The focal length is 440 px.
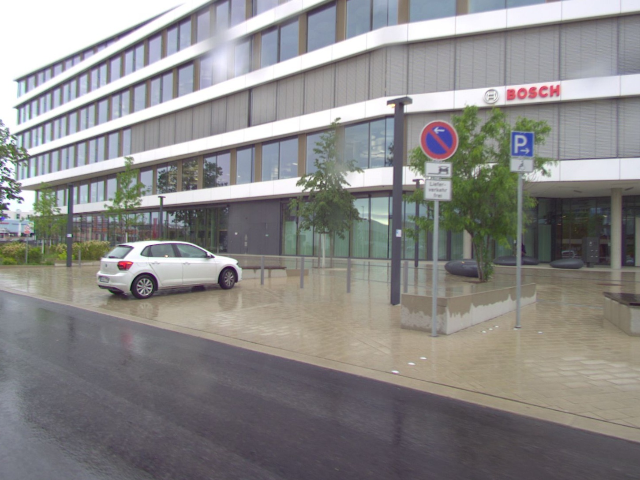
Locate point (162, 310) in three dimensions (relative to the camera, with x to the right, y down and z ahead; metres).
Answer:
(-4.03, 1.76, 11.17)

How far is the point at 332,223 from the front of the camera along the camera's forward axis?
21.1m

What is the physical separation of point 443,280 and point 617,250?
15.3 m

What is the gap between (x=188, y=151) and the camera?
3888 cm

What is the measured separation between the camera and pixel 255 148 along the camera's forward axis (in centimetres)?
3479

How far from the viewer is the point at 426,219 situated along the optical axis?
1555cm

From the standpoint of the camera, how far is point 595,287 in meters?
30.0

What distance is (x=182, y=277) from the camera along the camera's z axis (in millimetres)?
11613

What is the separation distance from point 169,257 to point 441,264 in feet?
65.7

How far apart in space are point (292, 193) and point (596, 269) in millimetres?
19066

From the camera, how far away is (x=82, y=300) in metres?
11.1

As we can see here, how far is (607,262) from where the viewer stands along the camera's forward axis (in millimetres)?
29702

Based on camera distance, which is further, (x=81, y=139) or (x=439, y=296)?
(x=81, y=139)

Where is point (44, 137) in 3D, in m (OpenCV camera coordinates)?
(-39.20, -14.09, 61.07)

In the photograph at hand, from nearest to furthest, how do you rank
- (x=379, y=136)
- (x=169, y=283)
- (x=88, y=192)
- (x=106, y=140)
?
(x=379, y=136)
(x=169, y=283)
(x=106, y=140)
(x=88, y=192)

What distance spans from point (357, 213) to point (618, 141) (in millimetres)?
14244

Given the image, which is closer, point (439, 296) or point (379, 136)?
point (379, 136)

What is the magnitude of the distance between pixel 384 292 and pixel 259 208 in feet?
82.0

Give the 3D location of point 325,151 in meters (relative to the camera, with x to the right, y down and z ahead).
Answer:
(0.24, -4.28, 21.96)

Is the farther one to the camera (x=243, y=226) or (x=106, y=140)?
(x=106, y=140)

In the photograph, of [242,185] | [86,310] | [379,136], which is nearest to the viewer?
[379,136]

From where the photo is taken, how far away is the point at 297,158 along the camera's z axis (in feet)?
104

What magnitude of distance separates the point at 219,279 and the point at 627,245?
2812 cm
